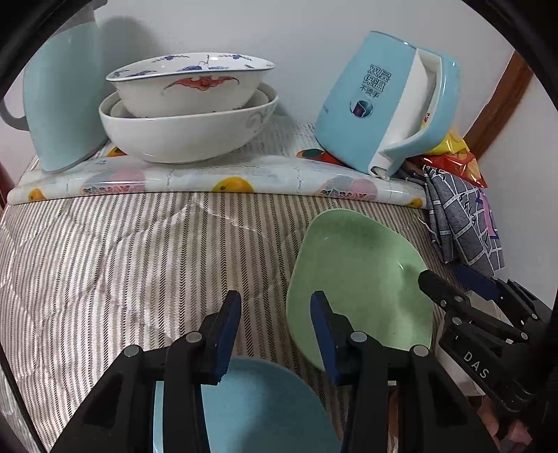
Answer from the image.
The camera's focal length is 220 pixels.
which farther the spot at pixel x=219, y=340 or the spot at pixel x=297, y=146:
The spot at pixel x=297, y=146.
which farther the spot at pixel x=393, y=154 or the spot at pixel x=416, y=212:
The spot at pixel x=416, y=212.
which farther the spot at pixel x=384, y=192 or the spot at pixel x=447, y=323:
The spot at pixel x=384, y=192.
the spot at pixel x=305, y=141 distance from viewpoint:
0.283 meters.
distance from the spot at pixel x=384, y=192 to the spot at pixel x=447, y=323:
0.175 meters.
measured distance the spot at pixel x=305, y=141 to the spot at pixel x=393, y=154:
0.128 meters.
Euclidean the spot at pixel x=416, y=212–the spot at pixel x=219, y=340:
0.320 meters.
